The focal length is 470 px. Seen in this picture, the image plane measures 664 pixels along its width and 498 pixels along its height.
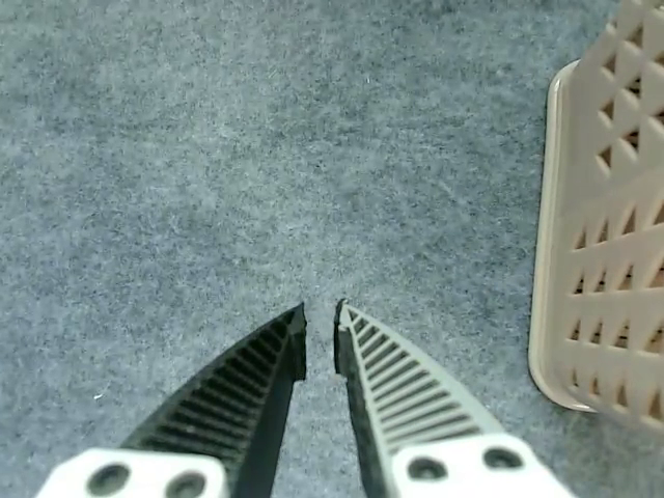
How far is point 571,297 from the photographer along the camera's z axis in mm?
162

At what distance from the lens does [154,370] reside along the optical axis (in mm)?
200

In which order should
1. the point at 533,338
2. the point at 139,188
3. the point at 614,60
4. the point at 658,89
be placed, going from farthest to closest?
1. the point at 139,188
2. the point at 533,338
3. the point at 614,60
4. the point at 658,89

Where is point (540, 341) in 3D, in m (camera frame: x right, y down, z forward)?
(0.081, 0.036, 0.183)

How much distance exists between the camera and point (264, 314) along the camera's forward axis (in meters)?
0.199

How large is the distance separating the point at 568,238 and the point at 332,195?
0.093 meters

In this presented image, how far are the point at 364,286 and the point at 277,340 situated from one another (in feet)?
0.268

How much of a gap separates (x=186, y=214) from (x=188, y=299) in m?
0.038

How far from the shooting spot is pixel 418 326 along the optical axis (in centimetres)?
19.2

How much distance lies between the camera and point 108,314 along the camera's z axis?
8.10 inches

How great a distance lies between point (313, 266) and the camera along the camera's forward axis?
0.200 metres

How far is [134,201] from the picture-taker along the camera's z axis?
21.2 centimetres

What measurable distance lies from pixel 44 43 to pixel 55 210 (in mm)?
84

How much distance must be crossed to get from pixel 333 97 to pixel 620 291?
5.40 inches

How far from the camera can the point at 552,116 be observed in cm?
19.4

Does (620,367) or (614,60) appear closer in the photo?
(620,367)

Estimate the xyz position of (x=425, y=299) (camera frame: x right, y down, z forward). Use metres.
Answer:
(0.039, 0.021, 0.194)

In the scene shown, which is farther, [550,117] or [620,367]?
[550,117]

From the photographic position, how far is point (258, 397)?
0.317 feet

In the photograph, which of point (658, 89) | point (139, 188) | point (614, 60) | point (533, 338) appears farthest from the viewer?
point (139, 188)

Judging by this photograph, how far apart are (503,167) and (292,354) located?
128 mm

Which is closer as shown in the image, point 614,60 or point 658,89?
point 658,89

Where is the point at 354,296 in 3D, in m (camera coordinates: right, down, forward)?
(0.010, 0.020, 0.196)
